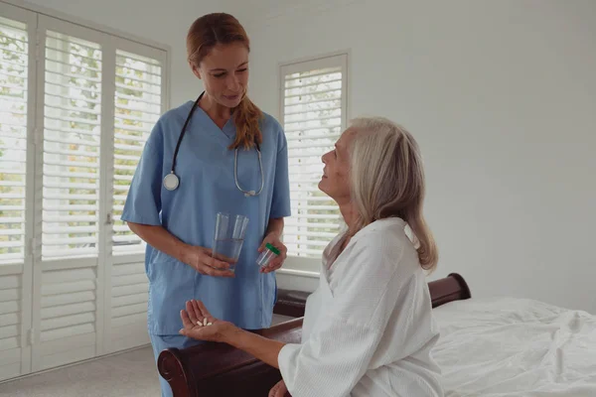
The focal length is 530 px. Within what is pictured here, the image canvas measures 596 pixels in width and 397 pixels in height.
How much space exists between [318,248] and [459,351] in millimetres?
2351

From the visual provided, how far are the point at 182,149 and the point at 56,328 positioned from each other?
256 cm

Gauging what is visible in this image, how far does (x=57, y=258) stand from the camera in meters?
3.41

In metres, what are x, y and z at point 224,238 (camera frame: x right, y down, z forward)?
(-0.18, 0.10, 1.29)

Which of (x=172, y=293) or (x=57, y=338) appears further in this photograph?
(x=57, y=338)

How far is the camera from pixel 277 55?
14.6ft

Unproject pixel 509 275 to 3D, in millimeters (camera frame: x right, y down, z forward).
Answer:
(1308, 477, 3281)

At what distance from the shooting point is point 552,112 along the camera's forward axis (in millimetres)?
3131

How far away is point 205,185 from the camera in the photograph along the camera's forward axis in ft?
4.54

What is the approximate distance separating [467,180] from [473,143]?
9.4 inches

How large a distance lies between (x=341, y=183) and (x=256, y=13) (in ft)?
12.0

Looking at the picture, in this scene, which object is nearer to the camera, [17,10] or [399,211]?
[399,211]

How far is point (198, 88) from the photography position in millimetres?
4406

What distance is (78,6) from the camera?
3531 mm

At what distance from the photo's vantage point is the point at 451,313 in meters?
2.33

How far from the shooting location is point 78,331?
11.6ft

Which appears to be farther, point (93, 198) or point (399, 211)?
point (93, 198)

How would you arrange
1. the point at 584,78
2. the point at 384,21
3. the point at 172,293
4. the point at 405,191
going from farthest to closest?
the point at 384,21
the point at 584,78
the point at 172,293
the point at 405,191

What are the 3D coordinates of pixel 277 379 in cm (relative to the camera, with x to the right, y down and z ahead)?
(-5, 47, 138)

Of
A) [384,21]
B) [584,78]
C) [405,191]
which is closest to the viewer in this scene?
[405,191]

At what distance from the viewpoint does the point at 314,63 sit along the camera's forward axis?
4.19 metres

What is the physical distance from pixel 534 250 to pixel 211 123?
2.45 metres

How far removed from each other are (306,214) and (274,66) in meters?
1.30
